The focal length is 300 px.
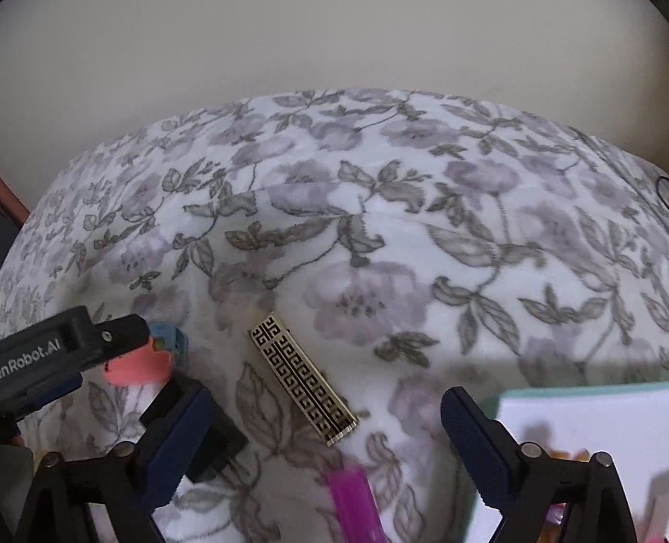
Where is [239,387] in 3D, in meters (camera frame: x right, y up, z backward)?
(-0.058, -0.070, -0.164)

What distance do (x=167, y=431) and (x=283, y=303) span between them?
123mm

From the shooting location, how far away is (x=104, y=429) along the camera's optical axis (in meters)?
0.15

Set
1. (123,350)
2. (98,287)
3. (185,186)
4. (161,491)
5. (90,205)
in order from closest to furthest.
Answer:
(161,491) → (123,350) → (98,287) → (185,186) → (90,205)

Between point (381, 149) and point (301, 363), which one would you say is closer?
point (301, 363)

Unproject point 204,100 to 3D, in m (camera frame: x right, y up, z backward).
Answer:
(-0.202, 0.281, -0.383)

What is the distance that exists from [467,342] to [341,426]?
0.09 metres

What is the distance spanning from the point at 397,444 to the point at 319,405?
0.05 meters

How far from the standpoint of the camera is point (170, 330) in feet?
0.56

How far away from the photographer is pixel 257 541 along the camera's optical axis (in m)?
0.11

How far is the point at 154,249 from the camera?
0.772ft

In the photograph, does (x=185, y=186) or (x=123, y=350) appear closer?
(x=123, y=350)

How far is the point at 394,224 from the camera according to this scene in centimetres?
20.6

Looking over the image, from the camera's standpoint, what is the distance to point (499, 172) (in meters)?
0.23

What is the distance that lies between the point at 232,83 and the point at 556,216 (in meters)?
0.44

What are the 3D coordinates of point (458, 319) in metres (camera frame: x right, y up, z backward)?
(0.075, -0.028, -0.166)

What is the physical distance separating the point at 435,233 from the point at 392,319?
6.9cm

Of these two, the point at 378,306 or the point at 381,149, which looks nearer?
the point at 378,306

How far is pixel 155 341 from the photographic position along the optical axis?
0.17 metres

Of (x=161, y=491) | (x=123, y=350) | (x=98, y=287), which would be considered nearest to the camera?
(x=161, y=491)

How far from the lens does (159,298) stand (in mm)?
207

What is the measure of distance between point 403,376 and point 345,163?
0.18 metres

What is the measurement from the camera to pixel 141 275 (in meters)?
0.22
